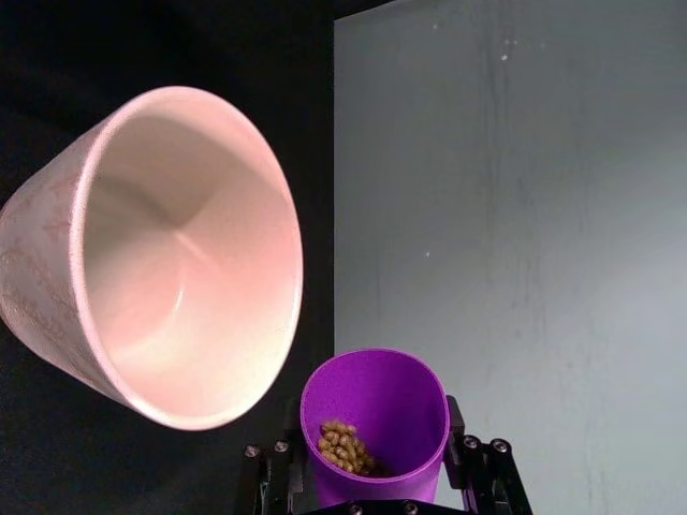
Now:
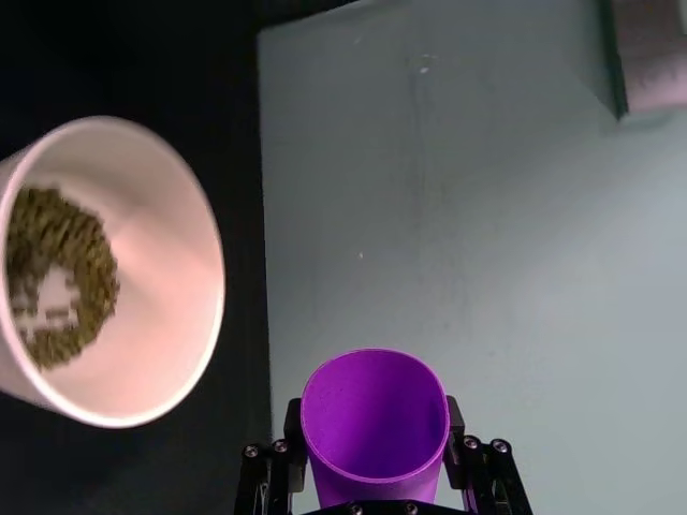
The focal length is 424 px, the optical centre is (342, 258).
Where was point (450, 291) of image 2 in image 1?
[522, 296]
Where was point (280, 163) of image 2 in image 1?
[347, 154]
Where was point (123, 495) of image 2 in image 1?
[186, 488]
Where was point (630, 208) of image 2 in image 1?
out of view
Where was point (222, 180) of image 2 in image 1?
[294, 170]
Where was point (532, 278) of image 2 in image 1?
[618, 288]
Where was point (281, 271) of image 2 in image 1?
[343, 265]
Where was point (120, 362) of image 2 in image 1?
[190, 356]
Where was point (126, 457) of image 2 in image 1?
[189, 450]
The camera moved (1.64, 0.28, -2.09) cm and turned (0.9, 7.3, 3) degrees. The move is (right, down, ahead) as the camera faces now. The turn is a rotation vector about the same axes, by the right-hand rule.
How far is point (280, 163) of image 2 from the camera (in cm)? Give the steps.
Same point in image 1: (347, 154)
Lens distortion: small
With the camera's turn undone = (347, 154) rotated by (-0.9, -7.3, -3) degrees = (288, 162)
Disparity in x = 288 - 280 = 8 px, too small to triangulate
Depth by eye ≈ 80.2 cm
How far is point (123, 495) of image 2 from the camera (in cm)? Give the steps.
Same point in image 1: (186, 488)
Lens distortion: small
With the camera's turn undone = (186, 488) rotated by (-0.9, -7.3, -3) degrees = (133, 520)
Disparity in y = 520 - 495 = 25 px
Pixels from centre = 520 - 258 = 262 px
Depth = (focal length × move down - pixels from centre × move ahead) / disparity = (424 × 0.28 - 262 × (-2.09)) / 25 = (118.72 - (-547.58)) / 25 = 666.3 / 25 = 26.7 cm
